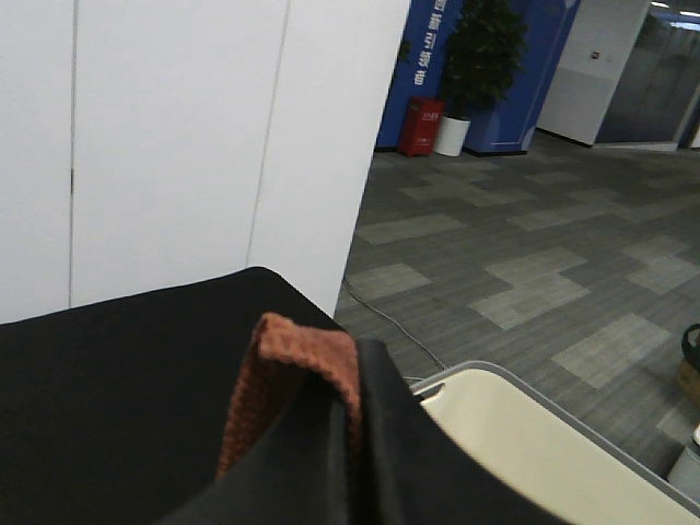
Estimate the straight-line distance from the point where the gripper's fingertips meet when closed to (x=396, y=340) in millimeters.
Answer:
2388

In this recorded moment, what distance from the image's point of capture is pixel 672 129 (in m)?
7.90

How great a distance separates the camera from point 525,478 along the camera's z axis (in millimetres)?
742

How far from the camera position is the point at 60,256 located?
0.99 metres

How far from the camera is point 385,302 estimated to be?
2739 mm

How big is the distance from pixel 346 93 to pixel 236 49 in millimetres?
334

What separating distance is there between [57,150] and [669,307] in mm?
3504

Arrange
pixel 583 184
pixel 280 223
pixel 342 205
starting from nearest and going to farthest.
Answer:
pixel 280 223 → pixel 342 205 → pixel 583 184

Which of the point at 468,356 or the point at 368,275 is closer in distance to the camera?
the point at 468,356

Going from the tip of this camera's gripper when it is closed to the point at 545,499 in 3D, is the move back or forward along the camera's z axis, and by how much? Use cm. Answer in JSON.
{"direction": "forward", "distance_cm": 60.1}

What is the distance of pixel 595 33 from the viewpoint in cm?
661.4

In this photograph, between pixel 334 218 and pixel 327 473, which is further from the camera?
pixel 334 218

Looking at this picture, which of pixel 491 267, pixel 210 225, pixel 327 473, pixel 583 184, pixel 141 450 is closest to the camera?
pixel 327 473

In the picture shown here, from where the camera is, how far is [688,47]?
6.99 m

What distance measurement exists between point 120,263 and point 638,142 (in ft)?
26.04

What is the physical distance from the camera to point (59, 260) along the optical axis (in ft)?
3.26

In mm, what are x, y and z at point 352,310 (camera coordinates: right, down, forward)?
(23, 347, 2617)

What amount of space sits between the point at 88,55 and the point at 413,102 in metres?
4.56

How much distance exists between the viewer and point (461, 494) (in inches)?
2.53

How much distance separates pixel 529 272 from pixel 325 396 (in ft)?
11.51

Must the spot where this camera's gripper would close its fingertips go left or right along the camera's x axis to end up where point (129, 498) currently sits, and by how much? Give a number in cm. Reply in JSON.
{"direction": "left", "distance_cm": 27.8}

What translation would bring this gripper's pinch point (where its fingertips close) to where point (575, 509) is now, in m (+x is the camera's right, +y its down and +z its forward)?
(0.290, 0.313, 0.573)

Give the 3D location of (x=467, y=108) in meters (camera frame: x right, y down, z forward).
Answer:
(1.261, -1.370, 5.713)

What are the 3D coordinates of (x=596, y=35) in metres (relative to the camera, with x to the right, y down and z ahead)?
(3.013, -2.463, 6.608)

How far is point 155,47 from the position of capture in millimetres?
948

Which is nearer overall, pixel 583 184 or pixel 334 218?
pixel 334 218

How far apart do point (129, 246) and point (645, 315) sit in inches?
120.33
